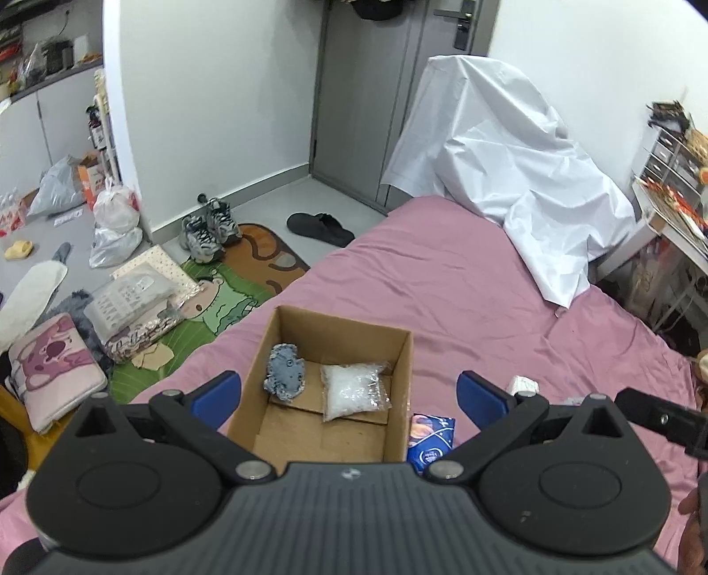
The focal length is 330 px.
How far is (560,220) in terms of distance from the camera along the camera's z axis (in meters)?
0.674

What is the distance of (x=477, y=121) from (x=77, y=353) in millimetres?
1278

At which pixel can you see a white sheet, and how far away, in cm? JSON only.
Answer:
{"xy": [509, 177], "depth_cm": 72.2}

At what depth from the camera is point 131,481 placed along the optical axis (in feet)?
0.153

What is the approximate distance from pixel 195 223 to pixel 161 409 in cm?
119.7

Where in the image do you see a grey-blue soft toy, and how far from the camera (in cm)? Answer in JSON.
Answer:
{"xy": [286, 369], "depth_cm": 35.4}

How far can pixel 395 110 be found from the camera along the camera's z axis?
119.6 centimetres

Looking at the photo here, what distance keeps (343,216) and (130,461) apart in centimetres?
146.0

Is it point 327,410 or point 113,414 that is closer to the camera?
point 113,414

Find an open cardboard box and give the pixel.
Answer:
[401,381]

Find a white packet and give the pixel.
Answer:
(525, 385)

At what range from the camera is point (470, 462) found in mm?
61

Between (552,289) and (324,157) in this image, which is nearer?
(552,289)

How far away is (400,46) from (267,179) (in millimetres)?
873

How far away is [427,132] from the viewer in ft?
2.517

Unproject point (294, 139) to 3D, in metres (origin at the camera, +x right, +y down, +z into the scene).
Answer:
(-0.271, -0.770, 1.487)

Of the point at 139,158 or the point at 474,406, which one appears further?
the point at 139,158

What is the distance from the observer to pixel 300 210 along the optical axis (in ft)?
4.772

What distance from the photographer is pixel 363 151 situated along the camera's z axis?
1.414 metres

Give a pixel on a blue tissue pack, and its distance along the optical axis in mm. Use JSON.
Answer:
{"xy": [432, 440], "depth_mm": 333}

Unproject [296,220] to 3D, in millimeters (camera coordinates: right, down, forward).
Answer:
(-221, -307, 1325)

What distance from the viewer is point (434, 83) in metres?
0.685

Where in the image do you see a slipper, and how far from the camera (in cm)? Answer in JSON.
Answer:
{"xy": [321, 228], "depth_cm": 128.0}
